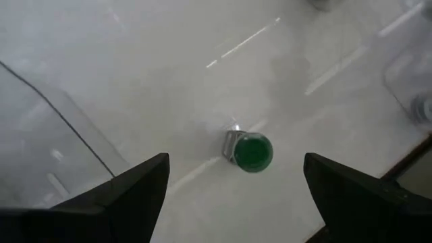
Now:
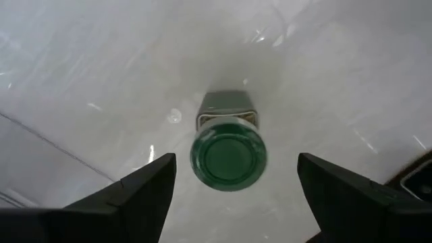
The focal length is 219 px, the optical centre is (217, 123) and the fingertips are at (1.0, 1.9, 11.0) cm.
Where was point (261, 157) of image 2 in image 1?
[270, 151]
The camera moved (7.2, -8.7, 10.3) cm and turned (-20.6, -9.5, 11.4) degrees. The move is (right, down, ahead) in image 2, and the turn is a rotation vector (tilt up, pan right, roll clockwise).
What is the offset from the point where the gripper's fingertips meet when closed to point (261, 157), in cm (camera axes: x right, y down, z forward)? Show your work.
Match in image 1: (270, 151)
Lens distortion: small
Corrected for the turn = (270, 151) rotated by (20.6, 9.5, -11.4) degrees = (309, 55)
Shift in y = 55 - 157 = -102 px
Pixels from centre = 55 - 123 = -68 px
Depth = (focal length * move down - pixels from centre * move ahead) / shift = (219 * (-8.7) - (-68) * 10.3) / (-102) = (-1905.3 - (-700.4)) / (-102) = -1204.9 / (-102) = 11.8 cm
Right of the camera = (x - centre x) * depth / focal length = (261 - 217) * 11.8 / 219 = 2.4 cm
Down from the camera = (y - centre y) * depth / focal length = (157 - 123) * 11.8 / 219 = 1.8 cm
Offset = (right, down, depth) - fingertips = (2.4, 1.8, 11.8) - (1.0, 1.9, 11.0) = (1.4, -0.1, 0.8) cm
Between the fingers? maybe
